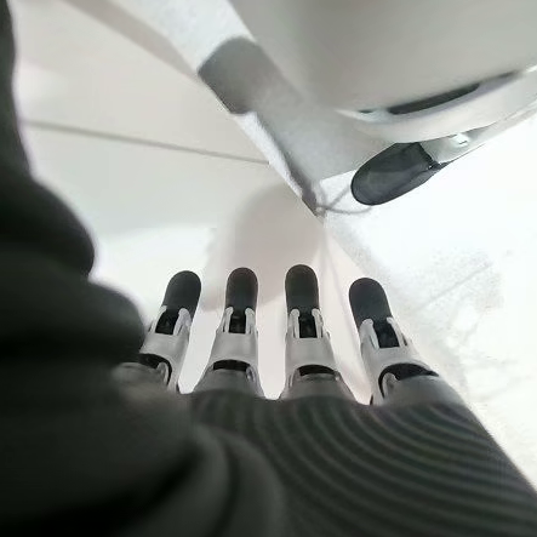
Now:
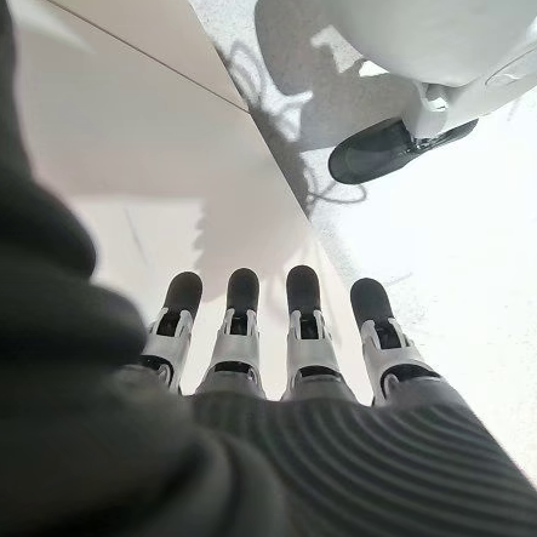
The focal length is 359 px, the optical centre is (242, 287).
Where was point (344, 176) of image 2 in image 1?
[367, 197]
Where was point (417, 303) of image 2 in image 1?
[467, 308]
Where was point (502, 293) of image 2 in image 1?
out of view
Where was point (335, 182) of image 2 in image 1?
[358, 203]
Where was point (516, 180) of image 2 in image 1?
out of view
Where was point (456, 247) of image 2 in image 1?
[496, 247]
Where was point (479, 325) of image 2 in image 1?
[536, 319]
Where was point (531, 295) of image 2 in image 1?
out of view
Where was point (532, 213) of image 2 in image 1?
out of view
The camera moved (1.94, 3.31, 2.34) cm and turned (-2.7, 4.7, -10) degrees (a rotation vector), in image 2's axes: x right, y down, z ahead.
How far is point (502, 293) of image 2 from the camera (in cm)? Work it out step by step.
Match in image 1: out of view, so can't triangulate
Estimated depth ≈ 47.7 cm
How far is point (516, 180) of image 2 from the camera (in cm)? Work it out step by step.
Match in image 1: out of view, so can't triangulate
Estimated depth ≈ 44.6 cm
